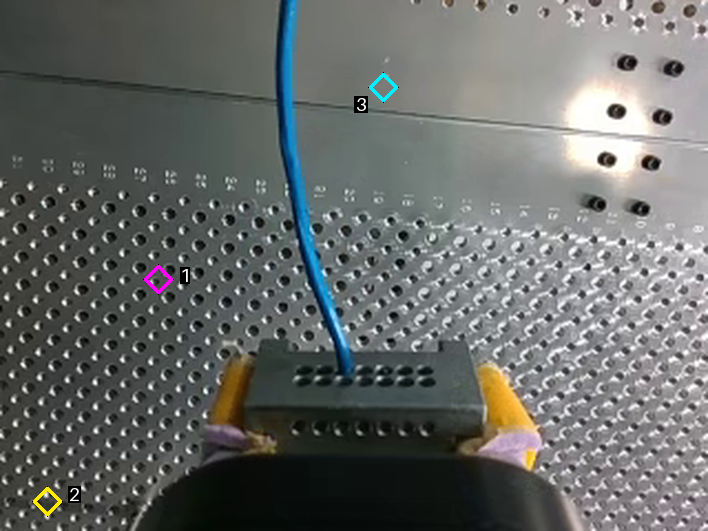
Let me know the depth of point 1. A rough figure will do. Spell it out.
Eighteen inches
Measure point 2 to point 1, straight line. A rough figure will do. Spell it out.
Eight inches
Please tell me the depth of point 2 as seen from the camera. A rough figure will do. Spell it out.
Twenty inches
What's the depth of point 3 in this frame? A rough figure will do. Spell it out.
Seventeen inches
